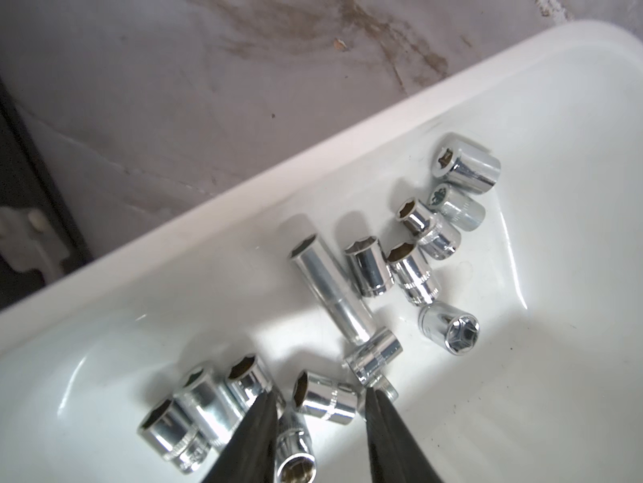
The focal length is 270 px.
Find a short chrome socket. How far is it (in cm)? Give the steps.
Pixel: (168, 428)
Edge pixels: (150, 411), (200, 463)
Span in pixels = √((200 - 150)² + (463 - 411)²) = 72 px
Physical span ≈ 2.7 cm
Distance from the camera = focal length · physical span / span in pixels = 270 · 2.7 / 72 = 10.1 cm
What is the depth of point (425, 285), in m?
0.121
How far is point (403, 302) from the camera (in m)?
0.131
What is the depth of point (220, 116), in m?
0.104
